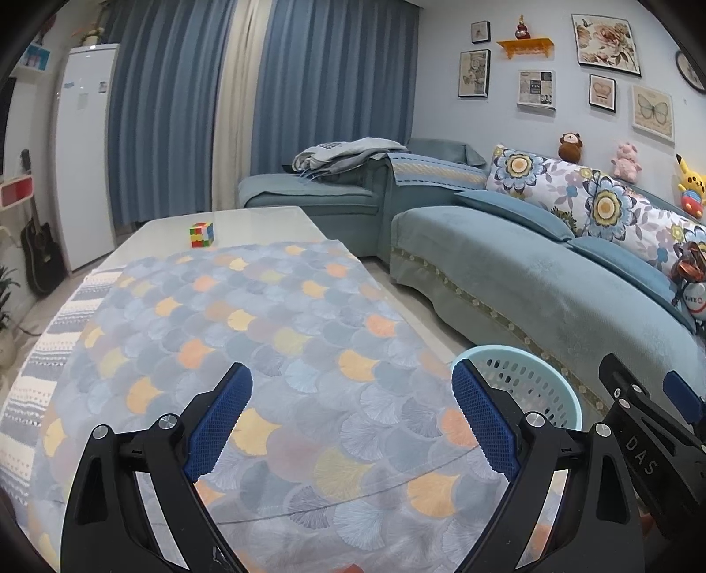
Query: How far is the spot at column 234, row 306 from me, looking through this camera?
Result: It's 16.1 in away.
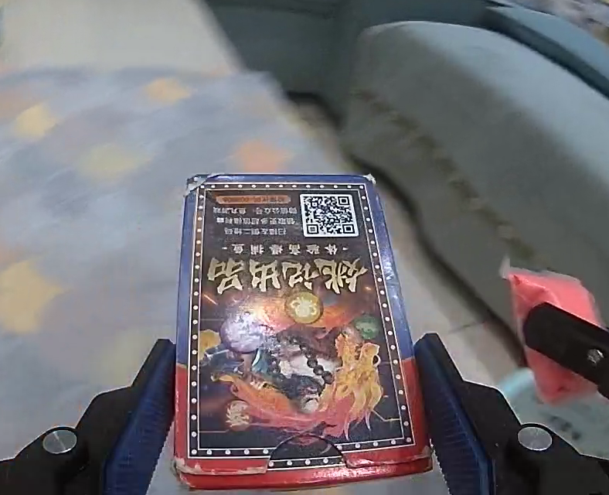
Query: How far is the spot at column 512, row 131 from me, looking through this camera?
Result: It's 30.8 in away.
